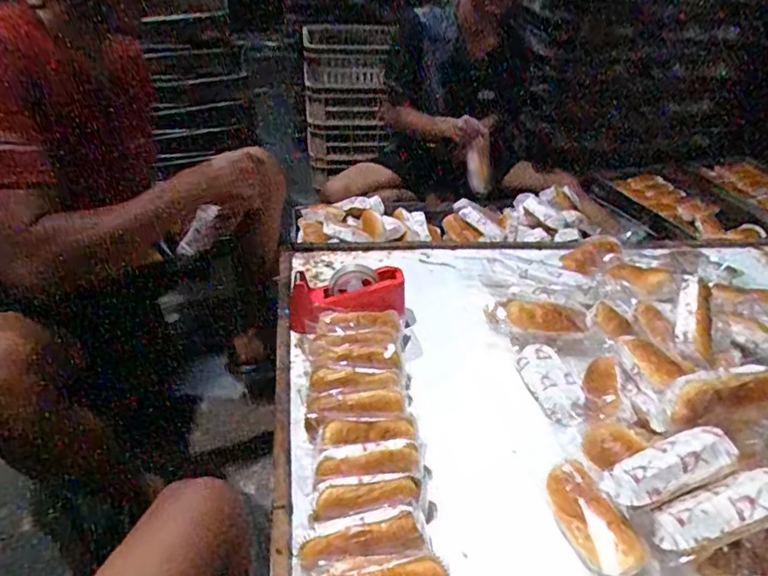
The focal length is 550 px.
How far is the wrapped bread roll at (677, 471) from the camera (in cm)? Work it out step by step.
Edges: (608, 495), (731, 440)
Actual size ≈ 15.5 cm
Size in the image = √((731 - 608)² + (495 - 440)²) = 135 px
Depth = focal length · actual size / size in the image = 550 · 15.5 / 135 = 63.1 cm
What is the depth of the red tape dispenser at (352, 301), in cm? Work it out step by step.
Edges: (288, 303), (404, 296)
Actual size ≈ 20.9 cm
Size in the image = √((404 - 288)² + (303 - 296)²) = 116 px
Depth = focal length · actual size / size in the image = 550 · 20.9 / 116 = 99.1 cm
